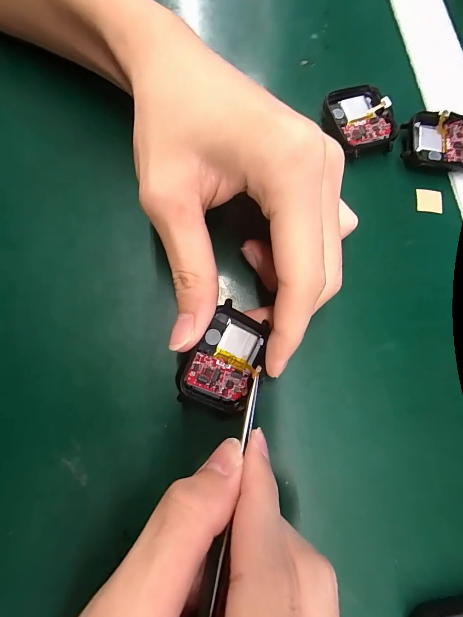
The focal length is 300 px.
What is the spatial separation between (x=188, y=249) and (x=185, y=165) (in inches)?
1.27

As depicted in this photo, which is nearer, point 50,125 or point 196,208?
point 196,208

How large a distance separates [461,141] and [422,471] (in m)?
0.193

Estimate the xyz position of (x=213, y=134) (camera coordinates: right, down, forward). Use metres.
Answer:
(-0.007, -0.066, 0.113)

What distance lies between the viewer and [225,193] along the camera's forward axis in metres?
0.123

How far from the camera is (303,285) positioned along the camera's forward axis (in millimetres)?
115

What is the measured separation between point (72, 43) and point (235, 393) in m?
0.205

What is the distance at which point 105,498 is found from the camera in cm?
14.0

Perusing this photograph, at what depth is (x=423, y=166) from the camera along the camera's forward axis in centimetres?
18.3

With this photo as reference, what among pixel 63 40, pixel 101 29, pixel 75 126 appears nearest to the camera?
pixel 101 29

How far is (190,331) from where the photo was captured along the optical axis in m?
0.123

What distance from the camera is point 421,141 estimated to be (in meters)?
0.185

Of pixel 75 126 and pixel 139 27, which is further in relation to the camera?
pixel 75 126

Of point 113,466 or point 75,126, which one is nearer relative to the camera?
point 113,466

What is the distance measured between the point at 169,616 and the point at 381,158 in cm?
23.5

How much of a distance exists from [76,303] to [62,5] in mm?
147

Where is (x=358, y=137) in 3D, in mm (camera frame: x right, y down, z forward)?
(78, -104, 183)

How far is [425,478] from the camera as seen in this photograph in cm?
15.0

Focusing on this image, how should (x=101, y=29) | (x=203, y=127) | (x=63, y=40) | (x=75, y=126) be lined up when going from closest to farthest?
(x=203, y=127), (x=101, y=29), (x=63, y=40), (x=75, y=126)

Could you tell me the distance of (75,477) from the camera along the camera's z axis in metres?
0.141

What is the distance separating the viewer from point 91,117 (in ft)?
0.640

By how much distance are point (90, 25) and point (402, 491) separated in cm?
27.0

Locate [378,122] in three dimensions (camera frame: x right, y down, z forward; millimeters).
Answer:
(90, -115, 185)
